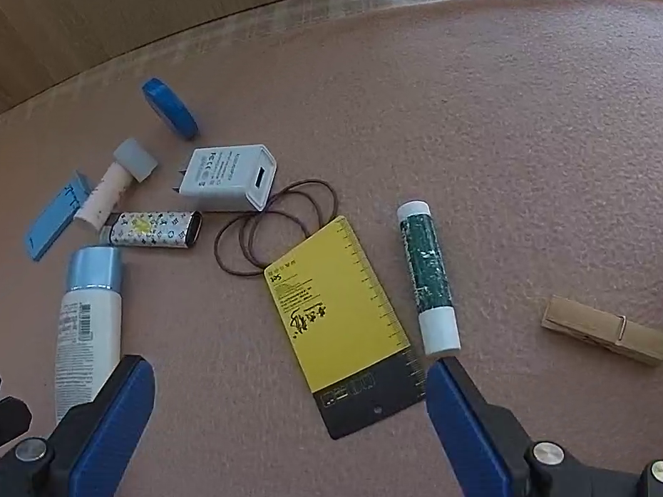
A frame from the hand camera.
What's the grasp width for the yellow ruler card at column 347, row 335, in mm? Around 50 millimetres across.
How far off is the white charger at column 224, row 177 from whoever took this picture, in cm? That's 24 centimetres.
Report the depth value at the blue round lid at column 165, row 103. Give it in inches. About 10 inches from the camera.
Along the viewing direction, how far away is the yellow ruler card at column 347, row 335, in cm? Its depth is about 20 centimetres.
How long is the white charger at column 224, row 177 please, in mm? I make the white charger at column 224, row 177 about 53 millimetres.
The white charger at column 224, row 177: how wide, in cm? About 4 centimetres across.
